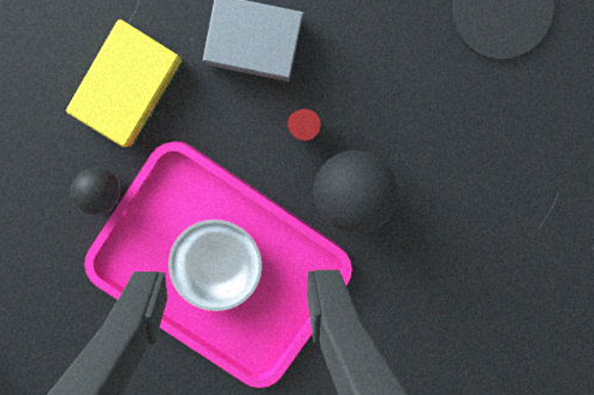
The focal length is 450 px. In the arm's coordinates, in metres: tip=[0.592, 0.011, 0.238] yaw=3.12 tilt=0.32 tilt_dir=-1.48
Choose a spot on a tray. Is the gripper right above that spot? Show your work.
Tray: pixel (279, 236)
Where the gripper would land: (265, 171)
Offset right in the picture ~ 0.013 m
Offset up in the picture ~ -0.061 m
Picture right, in the arm's axes = (cos(yaw), sin(yaw)) = (cos(3.12), sin(3.12)) = (-1.000, 0.022)
Picture up, in the arm's axes = (-sin(yaw), cos(yaw)) = (-0.022, -1.000)
Move = offset right * picture right + offset up * picture up = 0.013 * (-1.000, 0.022) + (-0.061) * (-0.022, -1.000) = (-0.012, 0.061) m
Target = tip + move = (0.592, 0.011) + (-0.012, 0.061) = (0.580, 0.072) m
Length of the move = sqrt((-0.012)**2 + 0.061**2) = 0.062 m
Lined up (within 0.02 m)? 0.062 >= 0.02, so no
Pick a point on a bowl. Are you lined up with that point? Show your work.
Bowl: pixel (214, 264)
Where the gripper would land: (265, 171)
Offset right in the picture ~ -0.048 m
Offset up in the picture ~ -0.087 m
Picture right, in the arm's axes = (cos(yaw), sin(yaw)) = (cos(3.12), sin(3.12)) = (-1.000, 0.022)
Picture up, in the arm's axes = (-sin(yaw), cos(yaw)) = (-0.022, -1.000)
Move = offset right * picture right + offset up * picture up = -0.048 * (-1.000, 0.022) + (-0.087) * (-0.022, -1.000) = (0.050, 0.086) m
Target = tip + move = (0.592, 0.011) + (0.050, 0.086) = (0.642, 0.097) m
Length of the move = sqrt(0.050**2 + 0.086**2) = 0.099 m
Lined up (within 0.02 m)? 0.099 >= 0.02, so no
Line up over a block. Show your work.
Block: pixel (253, 38)
Where the gripper would land: (265, 171)
Offset right in the picture ~ -0.010 m
Offset up in the picture ~ 0.119 m
Picture right, in the arm's axes = (cos(yaw), sin(yaw)) = (cos(3.12), sin(3.12)) = (-1.000, 0.022)
Picture up, in the arm's axes = (-sin(yaw), cos(yaw)) = (-0.022, -1.000)
Move = offset right * picture right + offset up * picture up = -0.010 * (-1.000, 0.022) + 0.119 * (-0.022, -1.000) = (0.007, -0.119) m
Target = tip + move = (0.592, 0.011) + (0.007, -0.119) = (0.599, -0.108) m
Length of the move = sqrt(0.007**2 + (-0.119)**2) = 0.119 m
Lined up before the move (within 0.02 m)? 0.119 >= 0.02, so no
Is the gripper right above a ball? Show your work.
Ball: pixel (95, 191)
Where the gripper would land: (265, 171)
Offset right in the picture ~ -0.146 m
Offset up in the picture ~ -0.012 m
Picture right, in the arm's axes = (cos(yaw), sin(yaw)) = (cos(3.12), sin(3.12)) = (-1.000, 0.022)
Picture up, in the arm's axes = (-sin(yaw), cos(yaw)) = (-0.022, -1.000)
Move = offset right * picture right + offset up * picture up = -0.146 * (-1.000, 0.022) + (-0.012) * (-0.022, -1.000) = (0.146, 0.009) m
Target = tip + move = (0.592, 0.011) + (0.146, 0.009) = (0.738, 0.020) m
Length of the move = sqrt(0.146**2 + 0.009**2) = 0.146 m
Lined up (within 0.02 m)? 0.146 >= 0.02, so no
